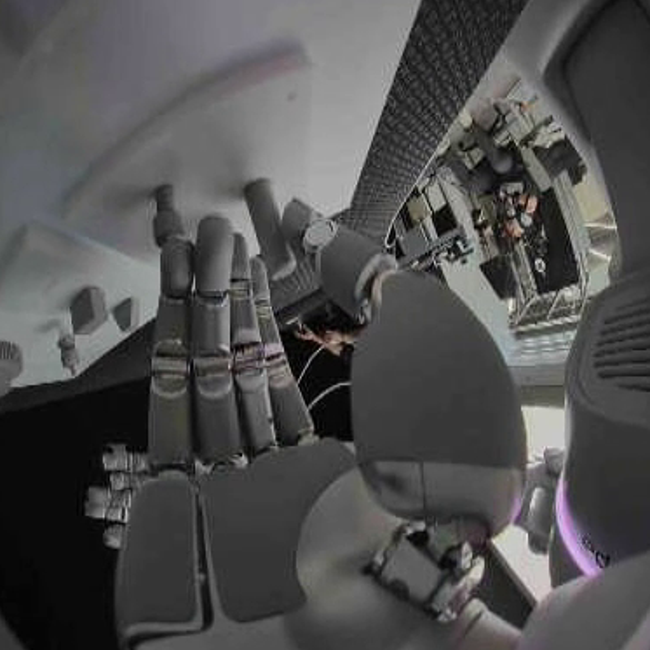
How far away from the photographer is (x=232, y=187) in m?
0.110

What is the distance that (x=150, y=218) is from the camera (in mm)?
96

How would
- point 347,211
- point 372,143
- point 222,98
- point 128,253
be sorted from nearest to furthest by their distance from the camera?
point 222,98, point 128,253, point 372,143, point 347,211

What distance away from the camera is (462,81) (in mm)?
112

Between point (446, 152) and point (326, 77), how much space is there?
2.300m

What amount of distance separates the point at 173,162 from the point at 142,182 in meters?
0.016

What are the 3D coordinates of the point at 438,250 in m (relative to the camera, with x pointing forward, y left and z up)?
(1.136, -0.604, 0.311)

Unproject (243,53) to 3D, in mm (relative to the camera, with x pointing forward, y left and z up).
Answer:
(51, 26, 68)

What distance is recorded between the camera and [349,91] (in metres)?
0.089

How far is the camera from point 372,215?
304 mm

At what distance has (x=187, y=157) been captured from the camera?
0.252 feet

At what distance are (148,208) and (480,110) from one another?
2.432 meters

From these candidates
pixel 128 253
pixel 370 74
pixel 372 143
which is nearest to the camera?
pixel 370 74

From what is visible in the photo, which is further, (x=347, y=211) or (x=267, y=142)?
(x=347, y=211)

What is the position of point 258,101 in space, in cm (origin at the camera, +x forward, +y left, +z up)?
(7.3, 2.6, 7.0)

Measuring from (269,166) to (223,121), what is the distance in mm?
41

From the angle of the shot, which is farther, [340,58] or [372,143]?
[372,143]

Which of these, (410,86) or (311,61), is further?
(410,86)

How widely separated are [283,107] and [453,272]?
3045 mm

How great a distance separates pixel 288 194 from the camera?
14.8 cm

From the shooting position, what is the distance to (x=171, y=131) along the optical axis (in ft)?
0.203

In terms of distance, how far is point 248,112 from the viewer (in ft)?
0.244

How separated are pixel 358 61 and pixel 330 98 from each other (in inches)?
0.76
